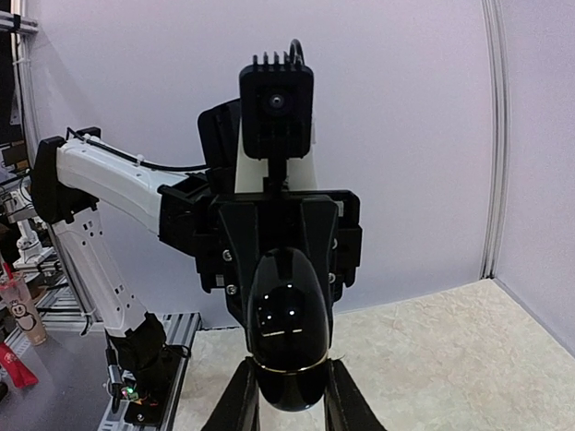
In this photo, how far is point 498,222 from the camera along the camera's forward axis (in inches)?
25.03

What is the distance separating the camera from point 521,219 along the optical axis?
555 millimetres

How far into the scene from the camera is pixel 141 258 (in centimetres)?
65.3

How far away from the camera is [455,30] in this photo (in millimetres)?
509

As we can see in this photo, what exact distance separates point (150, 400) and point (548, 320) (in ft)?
2.532

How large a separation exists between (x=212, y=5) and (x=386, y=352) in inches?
27.79

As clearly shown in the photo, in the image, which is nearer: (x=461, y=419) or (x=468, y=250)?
(x=461, y=419)

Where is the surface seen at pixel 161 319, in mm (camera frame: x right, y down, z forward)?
(-302, 250, 686)

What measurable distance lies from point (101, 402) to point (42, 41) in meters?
0.741

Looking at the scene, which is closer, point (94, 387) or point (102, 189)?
point (102, 189)

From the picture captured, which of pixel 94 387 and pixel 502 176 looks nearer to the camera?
pixel 94 387

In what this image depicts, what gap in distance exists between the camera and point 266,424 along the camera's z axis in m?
0.405

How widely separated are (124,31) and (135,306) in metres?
0.501

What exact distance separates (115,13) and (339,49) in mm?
442

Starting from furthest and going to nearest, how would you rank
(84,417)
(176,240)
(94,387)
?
(94,387)
(84,417)
(176,240)

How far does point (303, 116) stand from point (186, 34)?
0.485 m

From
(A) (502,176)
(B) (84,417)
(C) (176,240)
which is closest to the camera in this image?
(C) (176,240)

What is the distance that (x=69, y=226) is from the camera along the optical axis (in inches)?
13.92

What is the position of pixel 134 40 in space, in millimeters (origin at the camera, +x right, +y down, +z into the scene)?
(-292, -332, 486)

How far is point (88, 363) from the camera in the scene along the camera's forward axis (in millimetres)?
533

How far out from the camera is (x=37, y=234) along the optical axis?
40.42 inches

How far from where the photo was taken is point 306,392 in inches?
3.17

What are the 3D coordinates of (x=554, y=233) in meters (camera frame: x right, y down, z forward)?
(0.516, 0.037, 0.457)
